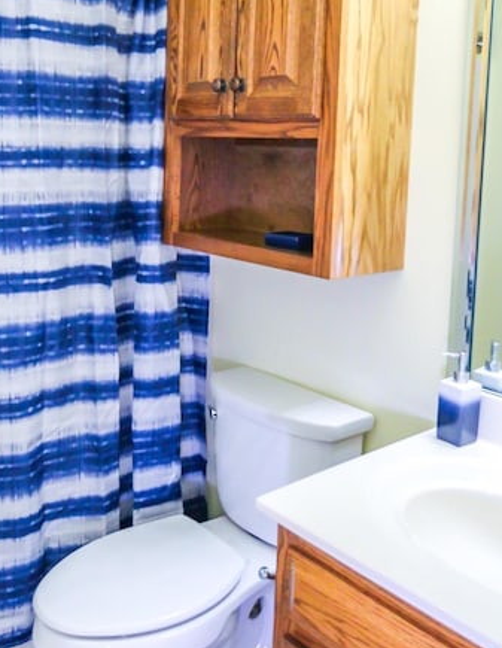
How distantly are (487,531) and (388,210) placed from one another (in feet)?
2.21

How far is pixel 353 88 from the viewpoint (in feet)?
4.91

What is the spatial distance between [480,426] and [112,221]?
105 cm

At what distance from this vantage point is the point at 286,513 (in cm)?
124

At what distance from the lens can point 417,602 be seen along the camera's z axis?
103cm

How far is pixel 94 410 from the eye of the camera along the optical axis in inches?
80.1

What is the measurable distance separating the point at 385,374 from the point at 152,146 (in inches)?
32.3

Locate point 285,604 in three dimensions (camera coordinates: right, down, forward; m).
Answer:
(0.06, 0.47, 1.29)

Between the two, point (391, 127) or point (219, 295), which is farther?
point (219, 295)

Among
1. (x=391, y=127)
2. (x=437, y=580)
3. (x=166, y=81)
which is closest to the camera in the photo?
(x=437, y=580)

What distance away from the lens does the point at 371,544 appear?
3.76ft

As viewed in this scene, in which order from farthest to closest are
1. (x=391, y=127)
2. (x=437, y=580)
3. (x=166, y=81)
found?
(x=166, y=81)
(x=391, y=127)
(x=437, y=580)

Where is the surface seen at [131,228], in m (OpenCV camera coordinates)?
(-0.32, -0.26, 2.07)

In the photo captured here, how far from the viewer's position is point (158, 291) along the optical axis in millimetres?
2055

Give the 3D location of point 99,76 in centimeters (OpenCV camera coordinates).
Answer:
(-38, -62, 193)

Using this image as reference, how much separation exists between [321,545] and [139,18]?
55.6 inches

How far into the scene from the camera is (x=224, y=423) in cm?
196

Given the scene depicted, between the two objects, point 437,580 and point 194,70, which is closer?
point 437,580

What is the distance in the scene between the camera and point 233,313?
7.17 ft

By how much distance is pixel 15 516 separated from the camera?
1.94 meters

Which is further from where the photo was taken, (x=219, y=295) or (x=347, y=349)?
(x=219, y=295)

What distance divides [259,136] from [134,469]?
3.20 feet

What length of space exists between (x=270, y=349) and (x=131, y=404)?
1.37ft
